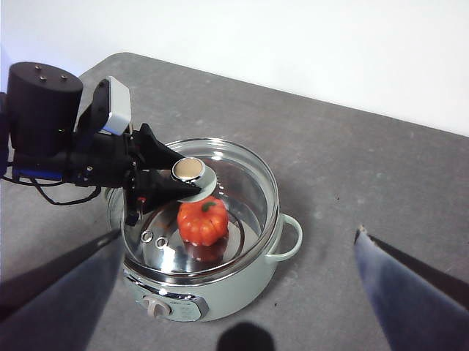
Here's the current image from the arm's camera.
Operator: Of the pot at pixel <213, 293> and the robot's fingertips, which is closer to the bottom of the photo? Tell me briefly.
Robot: The pot at pixel <213, 293> is closer to the bottom edge than the robot's fingertips.
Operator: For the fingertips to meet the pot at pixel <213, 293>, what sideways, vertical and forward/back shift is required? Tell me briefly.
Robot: Should be 1.3 inches left, 8.3 inches down and 8.3 inches forward.
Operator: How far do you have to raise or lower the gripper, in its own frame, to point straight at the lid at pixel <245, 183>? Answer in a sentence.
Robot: The TCP, moving up or down in the gripper's own frame to center on the lid at pixel <245, 183>, needs to go 5.4 inches down.
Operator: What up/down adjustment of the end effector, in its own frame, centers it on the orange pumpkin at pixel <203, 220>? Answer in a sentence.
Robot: The gripper's vertical error to the orange pumpkin at pixel <203, 220>, expressed in its own frame, is 6.5 inches down.
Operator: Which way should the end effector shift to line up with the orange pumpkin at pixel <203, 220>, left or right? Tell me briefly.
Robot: Going by the photo, left.
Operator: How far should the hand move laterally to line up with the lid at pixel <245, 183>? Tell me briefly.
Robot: 0.4 inches right, approximately.
